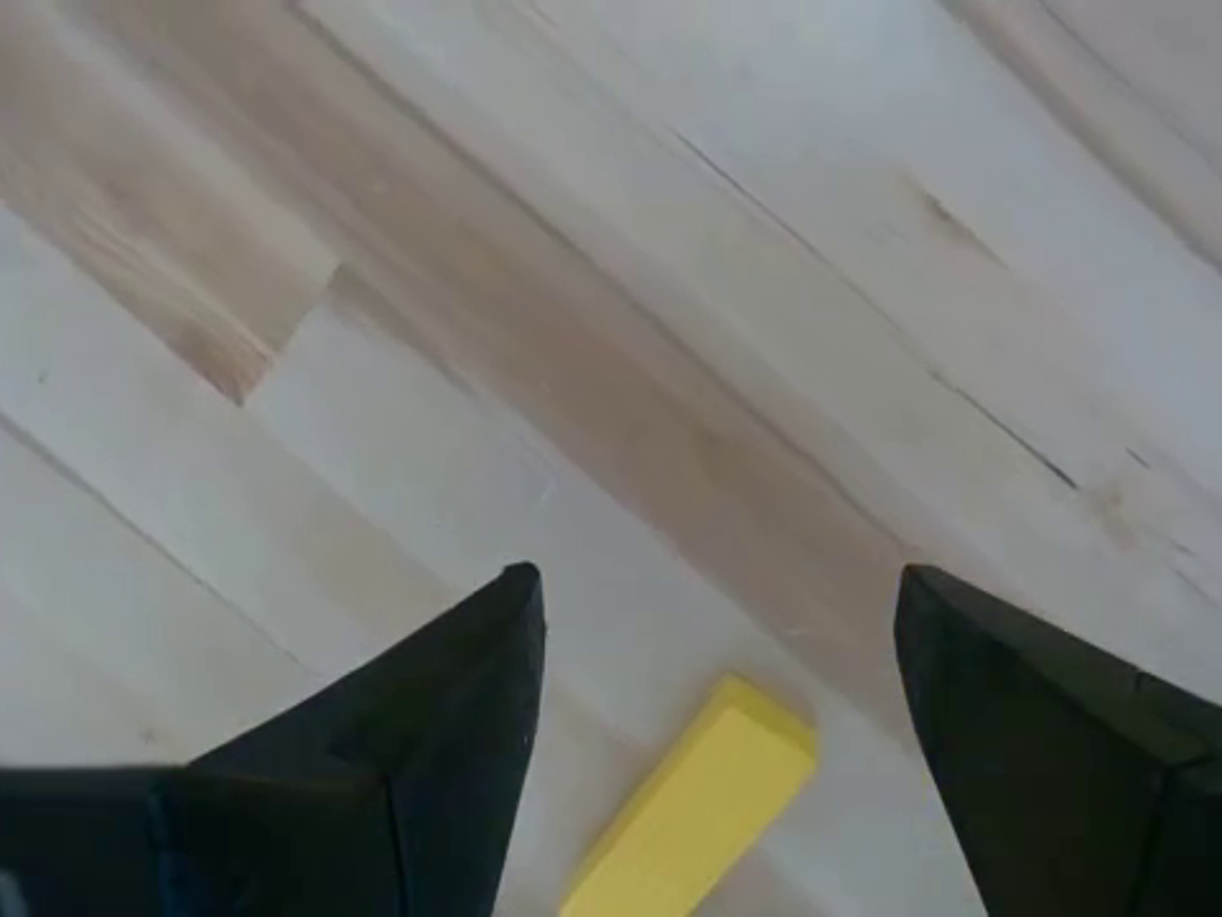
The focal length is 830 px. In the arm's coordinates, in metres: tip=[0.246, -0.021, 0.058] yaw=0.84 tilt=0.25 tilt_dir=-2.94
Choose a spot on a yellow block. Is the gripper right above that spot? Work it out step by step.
Yellow block: at (742, 762)
Where the gripper would land: (759, 487)
Gap right in the image ≈ -0.001 m
Gap up in the image ≈ -0.059 m
Image right, in the arm's axes = (cos(yaw), sin(yaw)) = (cos(0.84), sin(0.84)) = (0.667, 0.745)
Image up, in the arm's axes = (-sin(yaw), cos(yaw)) = (-0.745, 0.667)
Move = gap right * image right + gap up * image up = -0.001 * (0.667, 0.745) + (-0.059) * (-0.745, 0.667) = (0.043, -0.040) m
Goal = tip + move = (0.246, -0.021) + (0.043, -0.040) = (0.289, -0.061) m
Distance to move = sqrt(0.043^2 + (-0.040)^2) = 0.059 m
Lined up (within 0.02 m)? 0.059 >= 0.02, so no
